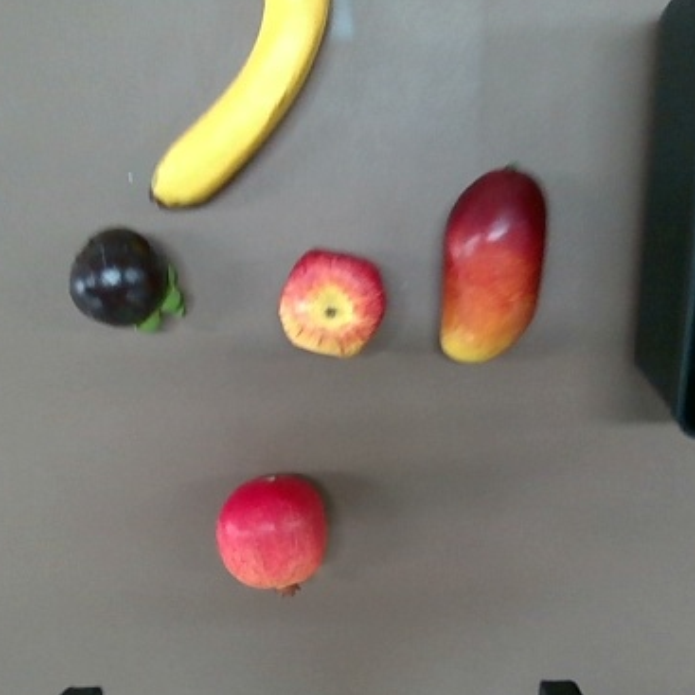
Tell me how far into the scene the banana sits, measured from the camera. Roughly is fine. 42 centimeters
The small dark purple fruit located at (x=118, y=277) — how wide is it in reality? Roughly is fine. 6 centimeters
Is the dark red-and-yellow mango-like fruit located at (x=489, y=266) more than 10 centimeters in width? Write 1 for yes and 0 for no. 0
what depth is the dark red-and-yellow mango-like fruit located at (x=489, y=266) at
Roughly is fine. 44 centimeters
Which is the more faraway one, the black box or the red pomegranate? the red pomegranate
